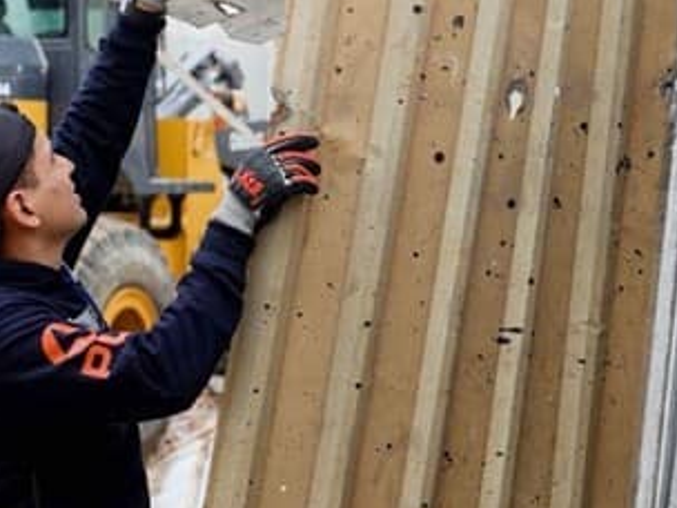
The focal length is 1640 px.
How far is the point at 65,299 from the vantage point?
318 cm

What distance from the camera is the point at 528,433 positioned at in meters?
2.91

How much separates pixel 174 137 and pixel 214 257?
8.58 meters

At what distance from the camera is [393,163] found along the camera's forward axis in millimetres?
2848

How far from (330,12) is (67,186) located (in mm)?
676

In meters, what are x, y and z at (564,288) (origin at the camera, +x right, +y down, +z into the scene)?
(0.40, 0.06, 2.90)

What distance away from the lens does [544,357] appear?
291cm

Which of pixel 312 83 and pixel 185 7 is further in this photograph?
pixel 185 7

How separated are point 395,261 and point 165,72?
900cm

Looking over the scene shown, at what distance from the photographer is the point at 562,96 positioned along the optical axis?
2.89 meters

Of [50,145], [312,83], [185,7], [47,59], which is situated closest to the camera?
[312,83]

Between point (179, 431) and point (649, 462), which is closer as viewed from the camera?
point (649, 462)

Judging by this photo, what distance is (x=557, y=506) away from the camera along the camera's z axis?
2.92m

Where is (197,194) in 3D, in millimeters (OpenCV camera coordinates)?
(-972, -405, 11384)

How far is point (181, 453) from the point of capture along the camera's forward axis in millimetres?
10232

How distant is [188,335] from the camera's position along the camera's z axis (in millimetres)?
2754

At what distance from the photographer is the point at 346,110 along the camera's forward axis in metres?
2.84

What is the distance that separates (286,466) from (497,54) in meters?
0.81

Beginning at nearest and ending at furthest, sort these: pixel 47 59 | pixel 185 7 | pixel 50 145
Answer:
pixel 50 145 → pixel 185 7 → pixel 47 59

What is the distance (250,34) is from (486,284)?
2.92 metres

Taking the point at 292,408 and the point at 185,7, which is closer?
the point at 292,408

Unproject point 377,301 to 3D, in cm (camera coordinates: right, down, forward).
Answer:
(7, 8, 285)

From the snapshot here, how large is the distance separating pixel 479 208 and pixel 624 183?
0.27m
